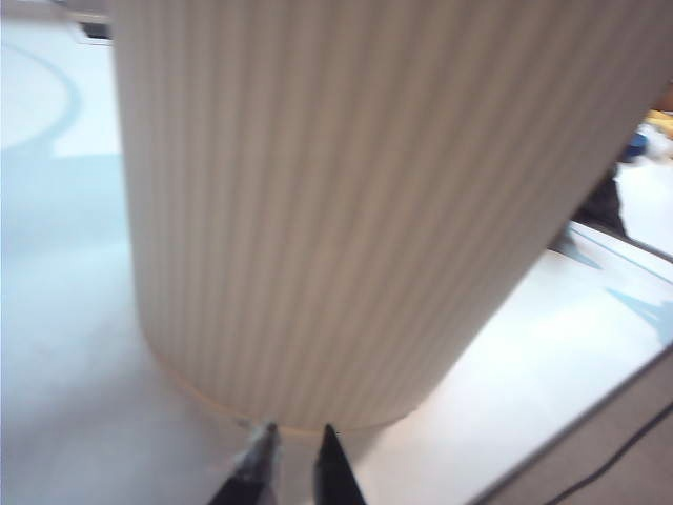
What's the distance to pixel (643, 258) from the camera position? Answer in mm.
479 mm
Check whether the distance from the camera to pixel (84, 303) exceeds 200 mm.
yes
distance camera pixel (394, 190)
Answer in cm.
13.2 cm
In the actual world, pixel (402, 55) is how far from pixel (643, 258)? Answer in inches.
18.4 in
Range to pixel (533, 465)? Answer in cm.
25.6 cm
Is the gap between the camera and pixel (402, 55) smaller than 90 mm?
no
